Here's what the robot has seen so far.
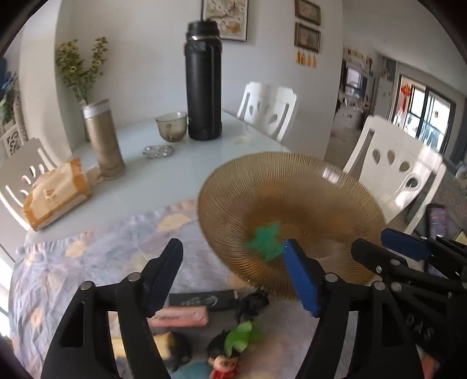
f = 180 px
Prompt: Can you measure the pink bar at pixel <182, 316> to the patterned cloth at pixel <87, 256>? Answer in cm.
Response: Best guess: 20.0 cm.

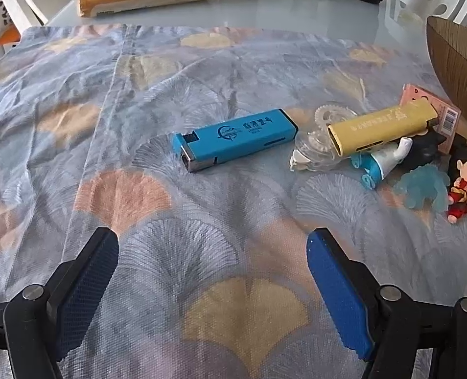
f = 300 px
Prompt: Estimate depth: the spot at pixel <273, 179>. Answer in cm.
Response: 18.0 cm from the camera.

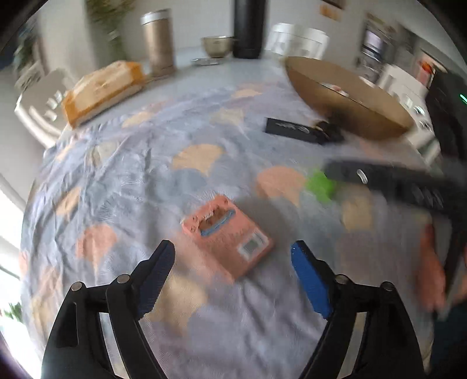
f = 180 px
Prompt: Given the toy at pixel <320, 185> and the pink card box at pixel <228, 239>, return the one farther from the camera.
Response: The toy, it's more distant.

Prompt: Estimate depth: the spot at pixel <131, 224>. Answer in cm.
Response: Maybe 14.0 cm.

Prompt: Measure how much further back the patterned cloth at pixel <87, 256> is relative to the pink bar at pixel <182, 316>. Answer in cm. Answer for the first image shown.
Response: Approximately 7.4 cm.

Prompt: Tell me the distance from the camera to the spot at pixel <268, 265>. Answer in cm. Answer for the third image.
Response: Approximately 12.5 cm.

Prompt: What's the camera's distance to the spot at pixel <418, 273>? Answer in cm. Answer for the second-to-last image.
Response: Looks like 14.9 cm.

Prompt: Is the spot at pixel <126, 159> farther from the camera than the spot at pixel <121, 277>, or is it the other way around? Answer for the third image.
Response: The spot at pixel <126, 159> is further.

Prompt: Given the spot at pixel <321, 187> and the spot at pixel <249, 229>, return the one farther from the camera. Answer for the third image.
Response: The farther one is the spot at pixel <321, 187>.

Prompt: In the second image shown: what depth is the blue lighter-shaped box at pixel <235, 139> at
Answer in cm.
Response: I'd say 18.0 cm.

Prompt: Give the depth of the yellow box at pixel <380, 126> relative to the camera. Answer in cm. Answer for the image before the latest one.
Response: 17.0 cm from the camera.

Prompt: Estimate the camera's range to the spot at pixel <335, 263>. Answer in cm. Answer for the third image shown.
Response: The camera is 12.3 cm from the spot at pixel <335, 263>.

